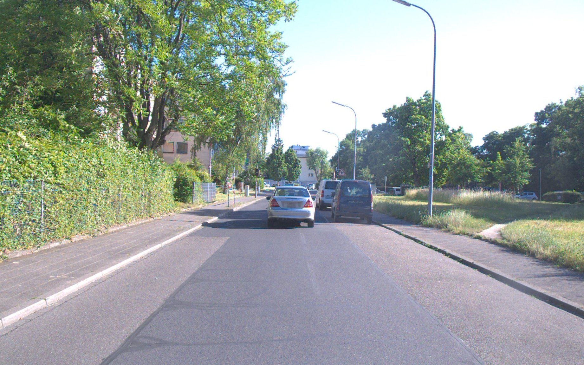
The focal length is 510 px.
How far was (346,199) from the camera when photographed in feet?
70.1

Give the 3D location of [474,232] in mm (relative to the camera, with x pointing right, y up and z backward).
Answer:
(5849, -1517, -16345)

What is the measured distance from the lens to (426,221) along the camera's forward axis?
20.2m

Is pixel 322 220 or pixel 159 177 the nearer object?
pixel 159 177

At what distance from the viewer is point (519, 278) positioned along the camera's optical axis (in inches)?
351

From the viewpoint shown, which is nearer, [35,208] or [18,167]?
[18,167]

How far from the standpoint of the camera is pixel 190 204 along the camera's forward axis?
27753mm

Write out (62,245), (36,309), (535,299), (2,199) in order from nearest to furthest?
(36,309) → (535,299) → (2,199) → (62,245)

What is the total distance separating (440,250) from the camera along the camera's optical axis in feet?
43.3

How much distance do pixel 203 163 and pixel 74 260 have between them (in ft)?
184

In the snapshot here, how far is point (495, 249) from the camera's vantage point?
12883 millimetres

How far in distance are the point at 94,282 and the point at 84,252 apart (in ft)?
9.22

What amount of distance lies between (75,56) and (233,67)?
290 inches

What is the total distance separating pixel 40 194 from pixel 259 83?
12686 millimetres

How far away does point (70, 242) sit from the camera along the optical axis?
11.7 meters

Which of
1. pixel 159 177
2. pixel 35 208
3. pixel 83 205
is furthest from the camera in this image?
pixel 159 177

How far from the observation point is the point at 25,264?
8.69m

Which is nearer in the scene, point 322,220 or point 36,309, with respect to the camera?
point 36,309

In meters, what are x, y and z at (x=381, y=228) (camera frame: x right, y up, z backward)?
(3.31, -1.64, -19.01)

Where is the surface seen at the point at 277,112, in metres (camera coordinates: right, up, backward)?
(-1.42, 6.38, -49.11)

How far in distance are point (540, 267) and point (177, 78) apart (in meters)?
15.6

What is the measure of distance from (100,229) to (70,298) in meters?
7.33

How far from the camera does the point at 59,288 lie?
7.12 meters
